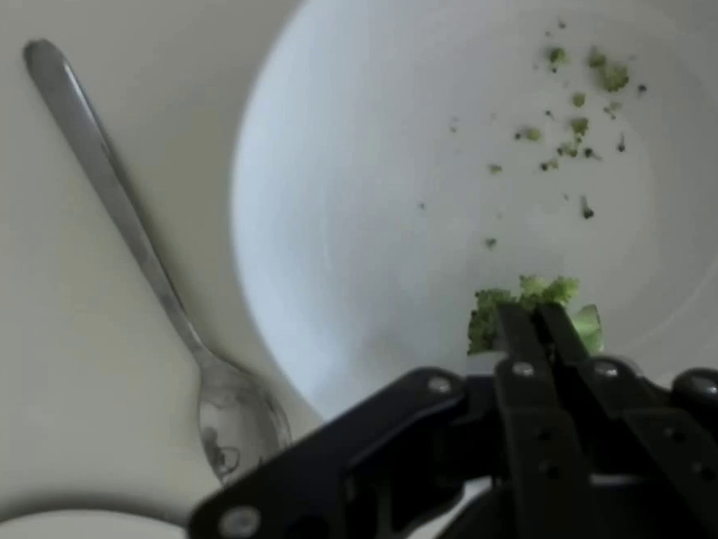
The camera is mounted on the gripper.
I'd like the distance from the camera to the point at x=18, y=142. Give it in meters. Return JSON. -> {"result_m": 0.226}
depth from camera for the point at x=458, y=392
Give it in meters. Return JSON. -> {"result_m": 0.117}
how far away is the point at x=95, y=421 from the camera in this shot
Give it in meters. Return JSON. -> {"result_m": 0.274}
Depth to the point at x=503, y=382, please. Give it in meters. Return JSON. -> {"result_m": 0.120}
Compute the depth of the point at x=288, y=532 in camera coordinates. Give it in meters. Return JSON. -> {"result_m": 0.085}
